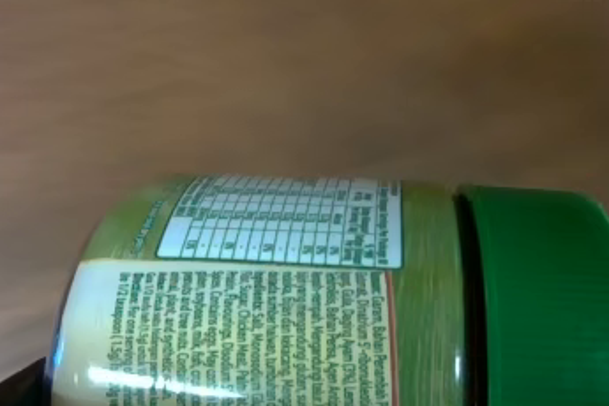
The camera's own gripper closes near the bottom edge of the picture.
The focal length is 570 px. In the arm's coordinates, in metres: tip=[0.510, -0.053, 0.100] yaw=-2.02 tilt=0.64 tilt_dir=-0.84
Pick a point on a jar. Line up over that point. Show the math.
Jar: pixel (332, 339)
Going straight down, the gripper lands at: (239, 325)
Error right in the picture ≈ -0.006 m, after correcting for the viewing angle (in raw pixels, the point is right of the landing spot)
Error up in the picture ≈ 0.010 m, after correcting for the viewing angle (in raw pixels, the point is below the landing spot)
Picture right, in the arm's axes = (cos(yaw), sin(yaw)) = (cos(-2.02), sin(-2.02)) = (-0.434, -0.901)
Picture up, in the arm's axes = (-sin(yaw), cos(yaw)) = (0.901, -0.434)
Move = error right · picture right + error up · picture up = -0.006 · (-0.434, -0.901) + 0.010 · (0.901, -0.434) = (0.012, 0.001) m
Goal = tip + move = (0.510, -0.053) + (0.012, 0.001) = (0.522, -0.052) m
Length of the move = √(0.012² + 0.001²) = 0.012 m
Already lined up (within 0.02 m)? 0.012 < 0.02, so yes
